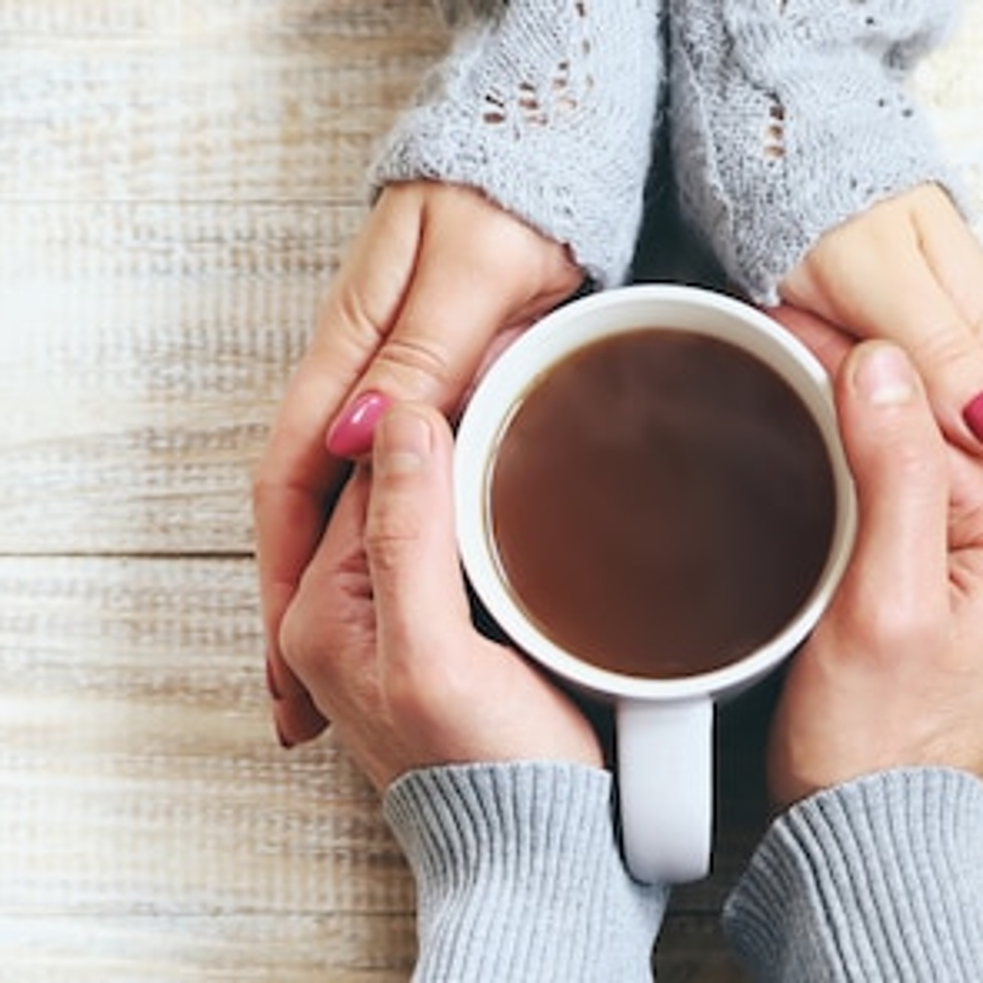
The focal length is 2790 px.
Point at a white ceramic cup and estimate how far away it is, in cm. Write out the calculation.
Position in the image: (648, 701)
Edges: (628, 288), (668, 881)
Apparent size = √((668 − 628)² + (881 − 288)²) = 594 px
Actual size ≈ 12.5 cm
Depth = focal length × actual size ÷ apparent size = 2790 × 12.5 ÷ 594 = 58.7 cm
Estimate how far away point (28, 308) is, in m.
0.685
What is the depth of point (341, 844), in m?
0.663
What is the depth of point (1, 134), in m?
0.692
